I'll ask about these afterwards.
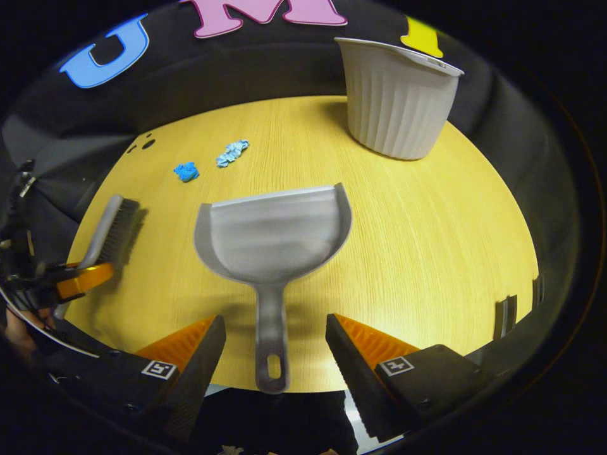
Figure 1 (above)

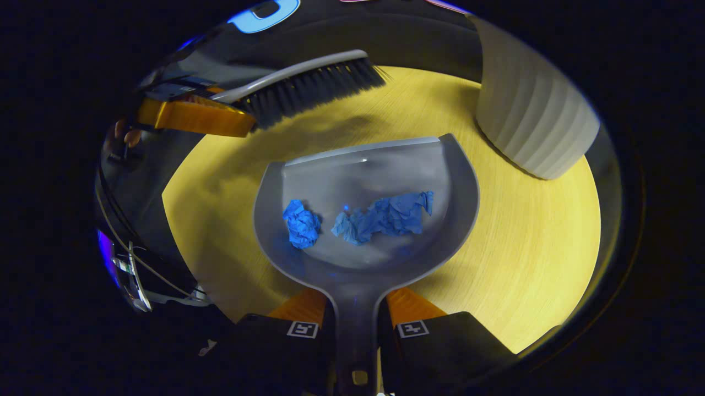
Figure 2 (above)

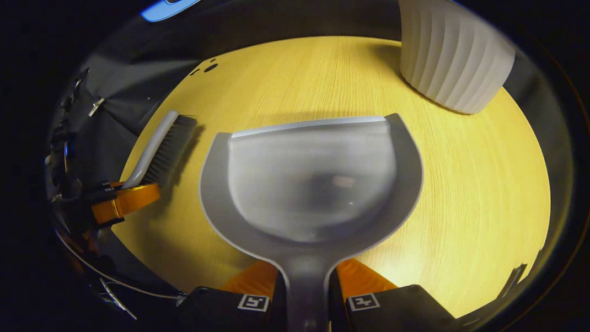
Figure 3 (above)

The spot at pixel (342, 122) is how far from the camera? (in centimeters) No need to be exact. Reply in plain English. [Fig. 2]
Around 25 cm.
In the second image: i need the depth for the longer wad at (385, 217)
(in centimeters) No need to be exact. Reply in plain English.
Roughly 15 cm from the viewpoint.
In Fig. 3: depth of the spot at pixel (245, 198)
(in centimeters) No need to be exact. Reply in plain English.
Somewhere near 17 cm.
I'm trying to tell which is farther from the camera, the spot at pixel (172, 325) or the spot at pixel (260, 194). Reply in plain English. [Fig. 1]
The farther one is the spot at pixel (260, 194).
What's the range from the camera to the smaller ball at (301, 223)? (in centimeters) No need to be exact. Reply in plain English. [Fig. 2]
16 cm, roughly.
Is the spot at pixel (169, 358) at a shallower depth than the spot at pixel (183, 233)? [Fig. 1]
yes
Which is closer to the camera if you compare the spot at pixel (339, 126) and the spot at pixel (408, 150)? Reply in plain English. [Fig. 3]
The spot at pixel (408, 150).
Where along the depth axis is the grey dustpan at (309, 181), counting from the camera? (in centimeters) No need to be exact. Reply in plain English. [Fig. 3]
Its depth is about 16 cm.
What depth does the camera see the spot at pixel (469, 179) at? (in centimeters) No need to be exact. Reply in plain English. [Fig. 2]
About 12 cm.
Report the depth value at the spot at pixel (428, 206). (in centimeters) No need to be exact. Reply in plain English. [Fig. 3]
It's about 14 cm away.
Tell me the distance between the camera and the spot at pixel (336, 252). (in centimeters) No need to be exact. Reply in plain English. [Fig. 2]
Roughly 15 cm.
